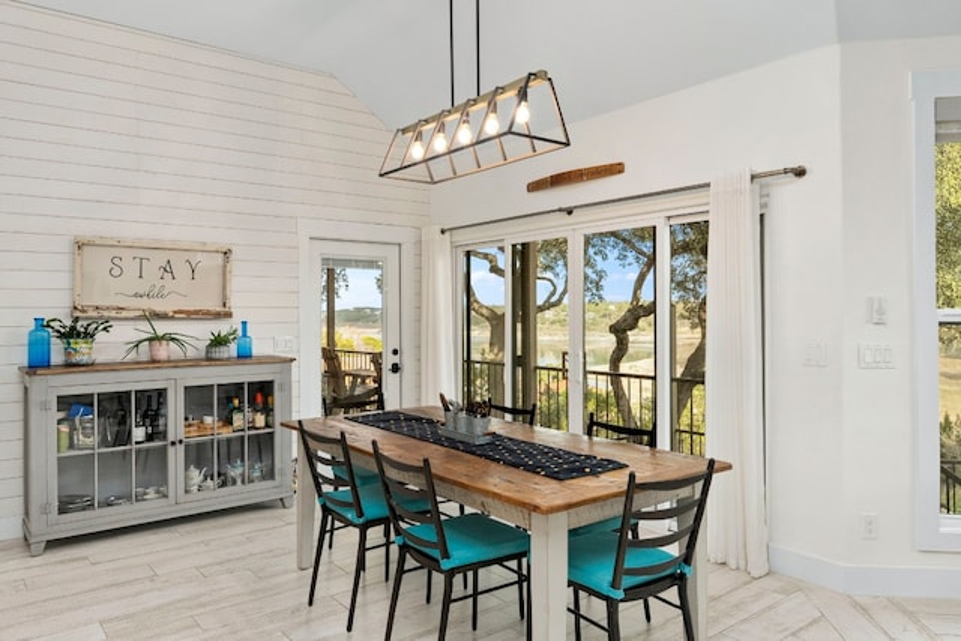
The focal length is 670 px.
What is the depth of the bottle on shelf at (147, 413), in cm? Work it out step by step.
Opposite edges: (148, 390), (146, 442)
True size: about 33.2 cm
Apparent size = sqrt((148 - 146)^2 + (442 - 390)^2) = 52 px
Distance = focal length * true size / apparent size = 670 * 33.2 / 52 = 427.8 cm
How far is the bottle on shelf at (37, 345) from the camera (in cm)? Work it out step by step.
Opposite edges: (39, 317), (39, 368)
True size: about 30.6 cm
Apparent size = 368 - 317 = 51 px
Distance = focal length * true size / apparent size = 670 * 30.6 / 51 = 402.0 cm
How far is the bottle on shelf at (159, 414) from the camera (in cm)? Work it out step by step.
Opposite edges: (159, 389), (159, 440)
True size: about 33.0 cm
Apparent size = 440 - 389 = 51 px
Distance = focal length * true size / apparent size = 670 * 33.0 / 51 = 433.5 cm
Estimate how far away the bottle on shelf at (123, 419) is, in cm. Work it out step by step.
Opposite edges: (128, 392), (122, 445)
True size: about 33.8 cm
Apparent size = sqrt((128 - 122)^2 + (445 - 392)^2) = 53 px
Distance = focal length * true size / apparent size = 670 * 33.8 / 53 = 427.3 cm
